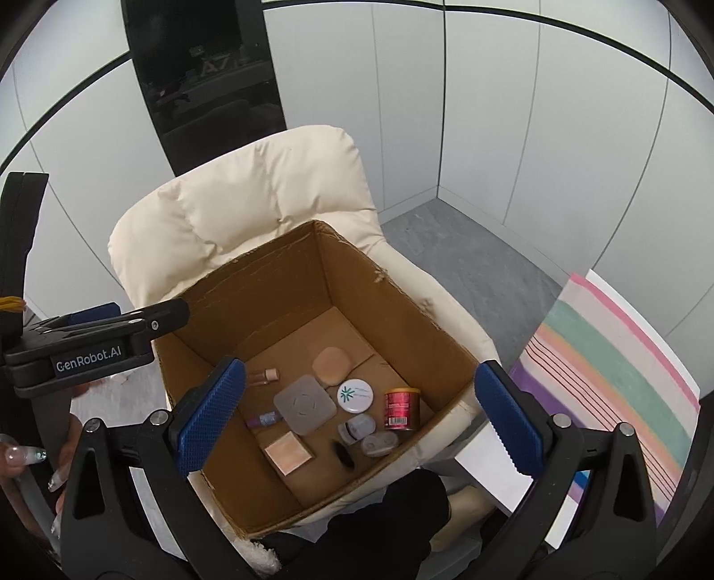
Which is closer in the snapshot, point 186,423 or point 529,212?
point 186,423

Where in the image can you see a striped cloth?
(625,365)

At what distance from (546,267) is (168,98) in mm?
1515

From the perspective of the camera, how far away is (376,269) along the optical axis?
30.7cm

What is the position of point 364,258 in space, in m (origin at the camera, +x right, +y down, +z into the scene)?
(0.007, -0.028, 0.317)

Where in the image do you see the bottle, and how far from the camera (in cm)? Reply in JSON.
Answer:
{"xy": [264, 419], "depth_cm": 38.5}

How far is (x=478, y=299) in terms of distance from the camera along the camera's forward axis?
3.287ft

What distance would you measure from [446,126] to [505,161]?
1.128ft

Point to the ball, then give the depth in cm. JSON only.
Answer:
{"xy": [344, 455], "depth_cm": 36.2}

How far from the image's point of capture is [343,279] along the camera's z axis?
41.0 cm

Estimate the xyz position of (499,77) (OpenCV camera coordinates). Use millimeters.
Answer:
(535, -776, 723)

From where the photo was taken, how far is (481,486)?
0.283 m

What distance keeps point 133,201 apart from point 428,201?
4.439ft

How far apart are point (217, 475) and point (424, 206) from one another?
142.3 centimetres

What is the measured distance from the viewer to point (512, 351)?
0.849 m

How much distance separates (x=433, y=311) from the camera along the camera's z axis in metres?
0.399

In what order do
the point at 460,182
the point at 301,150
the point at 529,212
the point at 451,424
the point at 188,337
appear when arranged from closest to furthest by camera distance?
the point at 188,337
the point at 451,424
the point at 301,150
the point at 529,212
the point at 460,182

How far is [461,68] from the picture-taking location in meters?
0.827

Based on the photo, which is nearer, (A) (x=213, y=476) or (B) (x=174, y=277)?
(A) (x=213, y=476)

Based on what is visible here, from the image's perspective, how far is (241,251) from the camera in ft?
1.599
